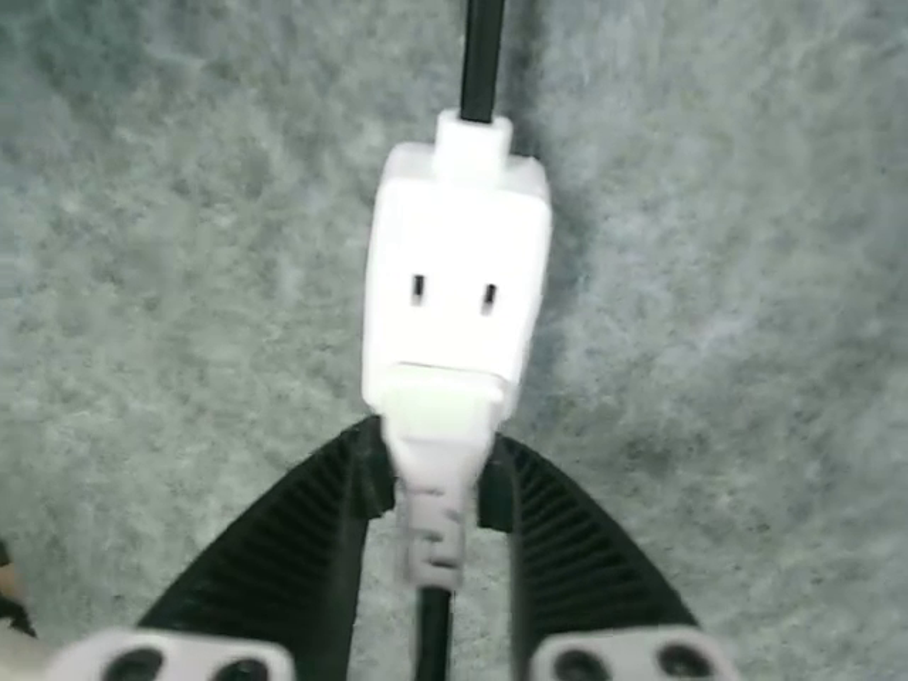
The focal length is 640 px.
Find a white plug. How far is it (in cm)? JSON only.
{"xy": [461, 227], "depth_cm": 10.0}
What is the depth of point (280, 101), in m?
0.110
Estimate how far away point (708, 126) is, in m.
0.100
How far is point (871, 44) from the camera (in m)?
0.090
